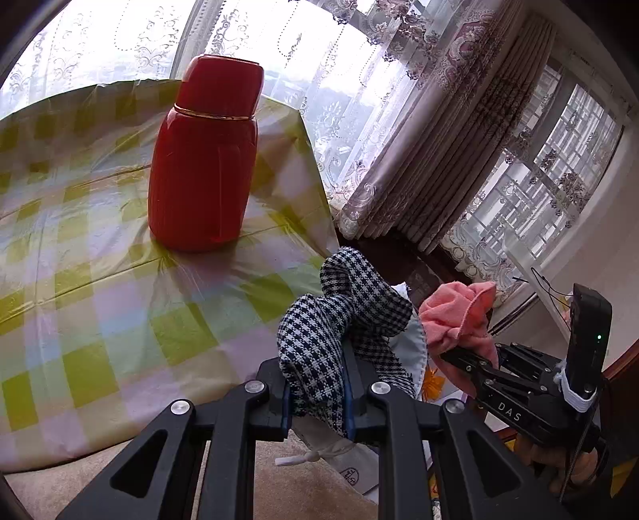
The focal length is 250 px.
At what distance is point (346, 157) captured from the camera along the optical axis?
1.13m

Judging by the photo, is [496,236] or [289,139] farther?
[496,236]

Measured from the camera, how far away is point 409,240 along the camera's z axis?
5.908ft

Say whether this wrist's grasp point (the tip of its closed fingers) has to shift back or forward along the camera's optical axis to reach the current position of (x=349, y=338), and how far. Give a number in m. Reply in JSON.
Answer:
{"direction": "back", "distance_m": 0.018}

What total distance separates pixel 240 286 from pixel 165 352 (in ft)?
0.38

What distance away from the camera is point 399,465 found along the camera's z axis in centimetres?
4.5

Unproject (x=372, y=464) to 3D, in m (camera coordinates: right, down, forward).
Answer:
(0.079, 0.257, 0.258)

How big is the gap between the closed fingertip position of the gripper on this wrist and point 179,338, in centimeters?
15.3

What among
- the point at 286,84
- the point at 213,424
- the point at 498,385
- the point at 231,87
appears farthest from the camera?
the point at 286,84

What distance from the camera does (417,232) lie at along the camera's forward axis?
5.642 feet

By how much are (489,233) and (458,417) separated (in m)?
1.99

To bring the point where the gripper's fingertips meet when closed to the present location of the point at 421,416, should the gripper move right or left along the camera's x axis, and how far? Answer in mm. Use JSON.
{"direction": "right", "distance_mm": 36}

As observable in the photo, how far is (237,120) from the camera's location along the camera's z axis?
19.8cm

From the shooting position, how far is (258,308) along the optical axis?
0.27 m

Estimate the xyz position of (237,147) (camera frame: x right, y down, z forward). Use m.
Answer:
(-0.075, -0.123, 0.205)

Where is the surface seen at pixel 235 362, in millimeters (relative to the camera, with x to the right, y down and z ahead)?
(-75, 82, 216)

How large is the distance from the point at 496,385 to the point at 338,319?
130 millimetres

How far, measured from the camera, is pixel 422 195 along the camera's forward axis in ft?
5.24

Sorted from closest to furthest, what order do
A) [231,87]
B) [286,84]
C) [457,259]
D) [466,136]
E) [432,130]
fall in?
[231,87]
[286,84]
[432,130]
[466,136]
[457,259]

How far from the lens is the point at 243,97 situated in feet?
0.61

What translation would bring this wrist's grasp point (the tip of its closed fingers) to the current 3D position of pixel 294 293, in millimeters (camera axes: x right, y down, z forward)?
(-25, -14, 170)

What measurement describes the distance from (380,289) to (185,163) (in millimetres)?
211

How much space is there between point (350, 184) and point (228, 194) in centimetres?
124.7

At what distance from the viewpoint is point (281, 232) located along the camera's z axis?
36.7 cm

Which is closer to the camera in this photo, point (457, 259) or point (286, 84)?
point (286, 84)

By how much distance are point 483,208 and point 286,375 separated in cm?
203.2

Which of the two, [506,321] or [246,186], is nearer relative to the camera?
[246,186]
